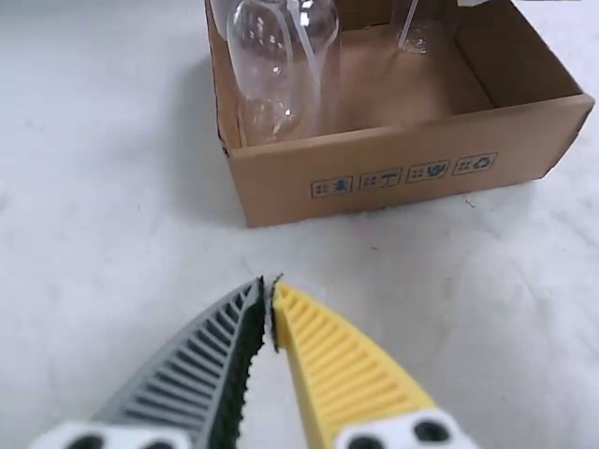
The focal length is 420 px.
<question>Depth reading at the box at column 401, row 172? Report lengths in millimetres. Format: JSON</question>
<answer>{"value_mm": 202}</answer>
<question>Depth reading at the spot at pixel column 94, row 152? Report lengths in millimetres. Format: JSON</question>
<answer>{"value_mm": 260}</answer>
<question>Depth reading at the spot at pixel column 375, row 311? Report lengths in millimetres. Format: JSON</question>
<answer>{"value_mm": 190}</answer>
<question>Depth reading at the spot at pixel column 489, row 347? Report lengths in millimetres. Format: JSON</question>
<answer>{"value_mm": 176}</answer>
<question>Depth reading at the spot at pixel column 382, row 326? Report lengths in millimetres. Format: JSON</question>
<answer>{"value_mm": 187}</answer>
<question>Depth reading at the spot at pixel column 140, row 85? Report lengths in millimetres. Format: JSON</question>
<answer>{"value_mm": 294}</answer>
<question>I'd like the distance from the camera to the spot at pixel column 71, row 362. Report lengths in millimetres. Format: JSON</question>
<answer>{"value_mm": 187}</answer>
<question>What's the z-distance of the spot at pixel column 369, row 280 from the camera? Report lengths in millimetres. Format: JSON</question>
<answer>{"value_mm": 199}</answer>
